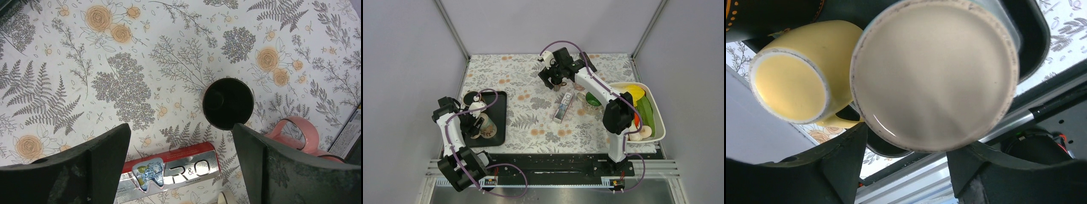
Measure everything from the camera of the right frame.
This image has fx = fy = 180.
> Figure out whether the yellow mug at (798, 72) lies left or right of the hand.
left
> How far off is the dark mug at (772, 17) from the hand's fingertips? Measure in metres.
~0.130 metres
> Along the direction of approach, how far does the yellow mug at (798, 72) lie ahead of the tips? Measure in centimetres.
~0.9 centimetres
